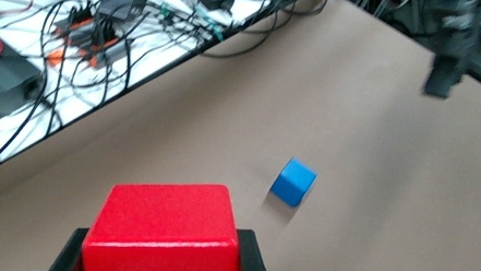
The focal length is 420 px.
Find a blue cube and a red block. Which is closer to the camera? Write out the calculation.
Blue cube: pixel (293, 180), depth ≈ 68.5 cm
Red block: pixel (160, 254), depth ≈ 13.1 cm
Compare the depths: 13.1 < 68.5
Closer to the camera: red block
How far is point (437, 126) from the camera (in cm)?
97.3
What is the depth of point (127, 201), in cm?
15.8
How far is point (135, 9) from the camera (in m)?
0.935
